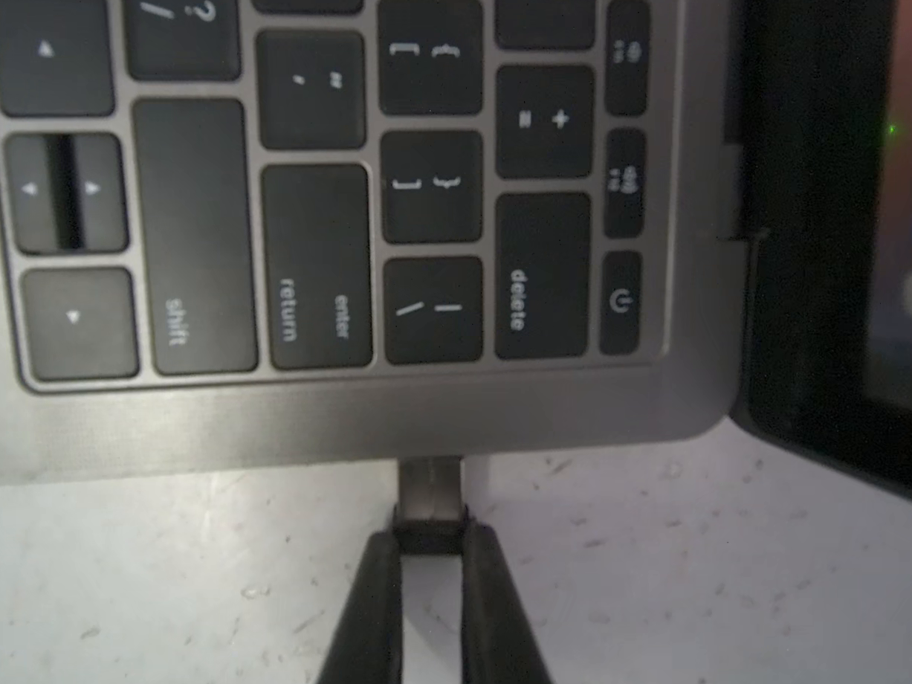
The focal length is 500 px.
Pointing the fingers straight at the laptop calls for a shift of 3.2cm to the left and 6.9cm up.
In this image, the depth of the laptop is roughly 7.9cm.
